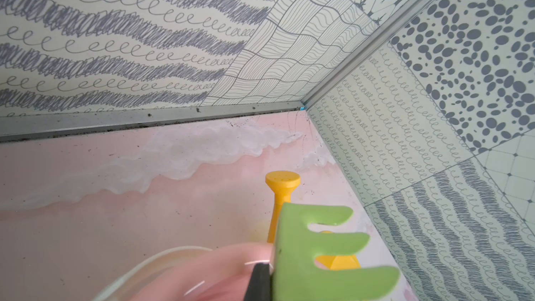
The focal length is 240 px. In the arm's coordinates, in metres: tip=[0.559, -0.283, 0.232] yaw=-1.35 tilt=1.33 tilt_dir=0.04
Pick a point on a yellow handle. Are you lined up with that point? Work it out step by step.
Yellow handle: pixel (284, 181)
Where the gripper would land if it went straight down: (271, 276)
Offset right in the image ≈ 0.081 m
Offset up in the image ≈ 0.133 m
Image right, in the arm's axes = (cos(yaw), sin(yaw)) = (cos(-1.35), sin(-1.35)) = (0.219, -0.976)
Image up, in the arm's axes = (-sin(yaw), cos(yaw)) = (0.976, 0.219)
Move = offset right · image right + offset up · image up = 0.081 · (0.219, -0.976) + 0.133 · (0.976, 0.219) = (0.148, -0.050) m
Target = tip + move = (0.559, -0.283) + (0.148, -0.050) = (0.707, -0.333) m
Distance to move = √(0.148² + (-0.050)²) = 0.156 m
Lined up (within 0.02 m)? 0.156 ≥ 0.02, so no
